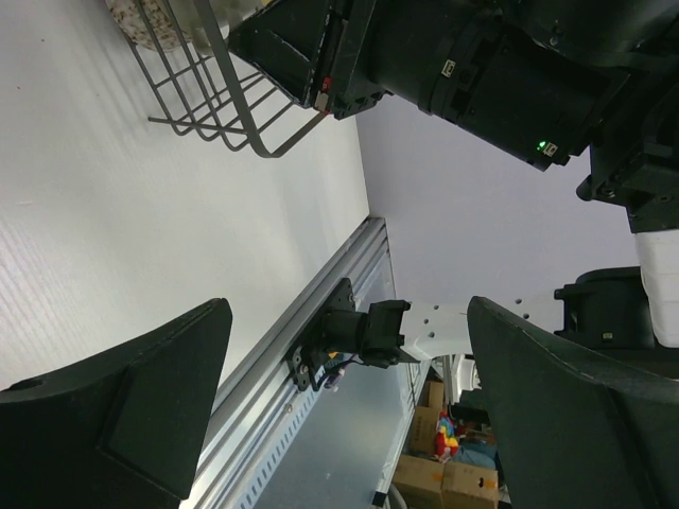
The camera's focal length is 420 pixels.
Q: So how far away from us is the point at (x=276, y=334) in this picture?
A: 53.5 cm.
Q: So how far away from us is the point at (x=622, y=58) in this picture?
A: 15.2 cm.
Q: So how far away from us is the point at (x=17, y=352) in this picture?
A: 25.5 cm.
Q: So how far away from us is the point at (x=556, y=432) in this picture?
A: 8.5 cm.
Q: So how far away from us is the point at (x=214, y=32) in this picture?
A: 23.9 cm.
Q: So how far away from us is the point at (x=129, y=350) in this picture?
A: 9.5 cm.
